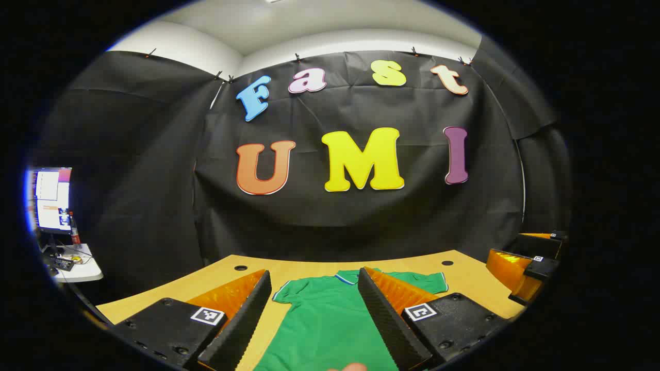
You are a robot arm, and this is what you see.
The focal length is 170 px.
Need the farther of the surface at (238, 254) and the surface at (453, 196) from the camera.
the surface at (238, 254)
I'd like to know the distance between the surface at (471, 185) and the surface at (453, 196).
approximately 5.4 inches
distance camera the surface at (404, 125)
approximately 24.7 inches
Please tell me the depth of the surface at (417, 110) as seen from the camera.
approximately 23.8 inches
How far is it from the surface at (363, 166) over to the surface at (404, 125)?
approximately 11.3 inches
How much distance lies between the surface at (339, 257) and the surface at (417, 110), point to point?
approximately 34.2 inches
